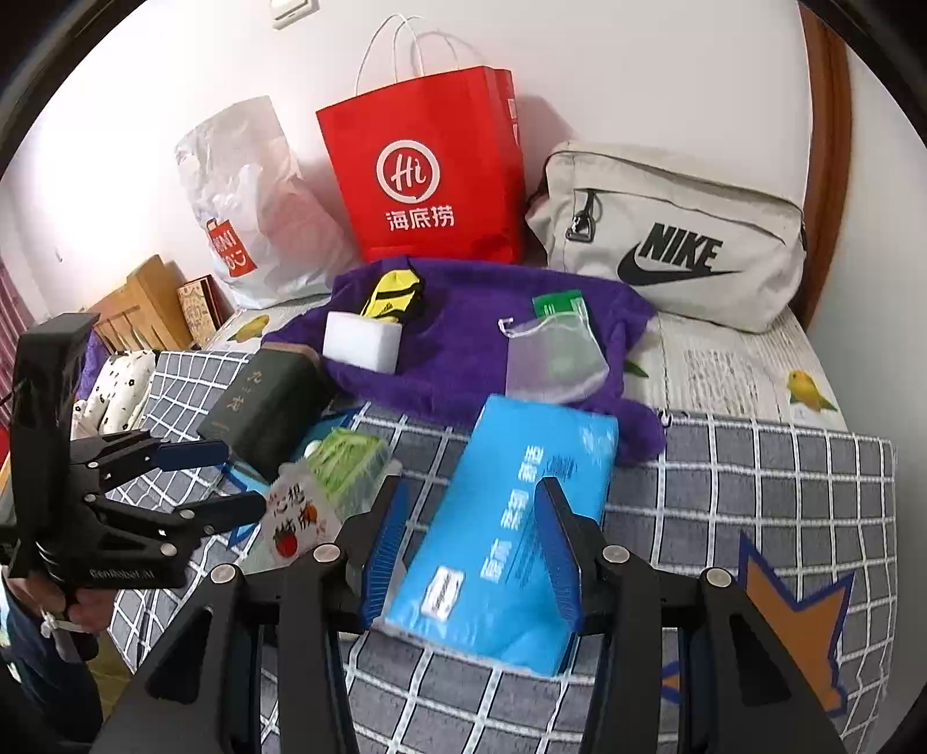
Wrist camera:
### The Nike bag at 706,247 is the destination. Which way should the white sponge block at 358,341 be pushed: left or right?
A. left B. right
B

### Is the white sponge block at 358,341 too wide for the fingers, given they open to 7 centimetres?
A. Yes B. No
B

